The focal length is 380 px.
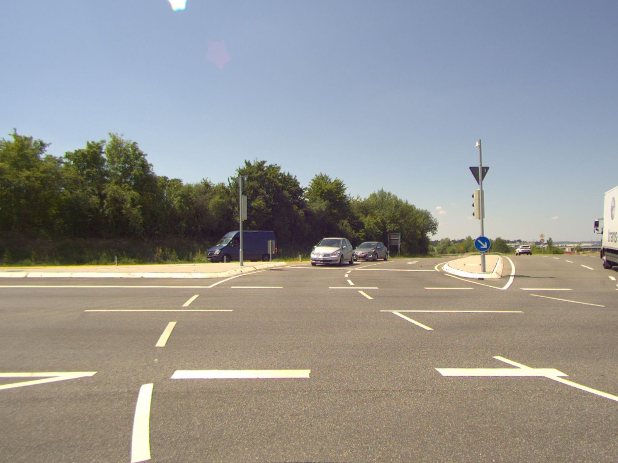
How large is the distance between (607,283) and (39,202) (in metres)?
34.5

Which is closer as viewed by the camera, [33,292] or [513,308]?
[513,308]

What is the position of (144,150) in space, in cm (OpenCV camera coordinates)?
(-1499, -710, 3482)

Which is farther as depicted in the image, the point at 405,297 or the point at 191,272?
the point at 191,272

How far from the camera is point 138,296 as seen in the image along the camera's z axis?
8.92 m

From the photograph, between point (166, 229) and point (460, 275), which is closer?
point (460, 275)

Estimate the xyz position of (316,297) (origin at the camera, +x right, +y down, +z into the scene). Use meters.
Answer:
(0.19, 1.56, 9.34)

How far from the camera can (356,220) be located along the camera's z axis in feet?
190

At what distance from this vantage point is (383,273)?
48.7ft

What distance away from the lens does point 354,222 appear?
5801 centimetres

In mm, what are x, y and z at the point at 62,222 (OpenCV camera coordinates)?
(-19799, -685, 30648)

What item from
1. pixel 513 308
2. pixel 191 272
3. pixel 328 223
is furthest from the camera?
pixel 328 223

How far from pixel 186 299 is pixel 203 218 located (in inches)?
1133

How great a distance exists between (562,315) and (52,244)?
31815mm

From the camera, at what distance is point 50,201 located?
29.7 metres

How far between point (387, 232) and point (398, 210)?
6.92 meters

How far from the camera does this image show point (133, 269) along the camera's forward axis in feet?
45.5

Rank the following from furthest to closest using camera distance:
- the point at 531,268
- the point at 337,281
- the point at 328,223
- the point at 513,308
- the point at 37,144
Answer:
the point at 328,223 → the point at 37,144 → the point at 531,268 → the point at 337,281 → the point at 513,308

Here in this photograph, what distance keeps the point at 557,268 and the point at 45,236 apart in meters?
33.2

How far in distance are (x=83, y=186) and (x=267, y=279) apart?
2352 cm

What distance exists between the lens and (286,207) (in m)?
44.1

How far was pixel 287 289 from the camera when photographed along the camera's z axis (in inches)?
405

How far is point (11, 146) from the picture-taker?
91.8 feet
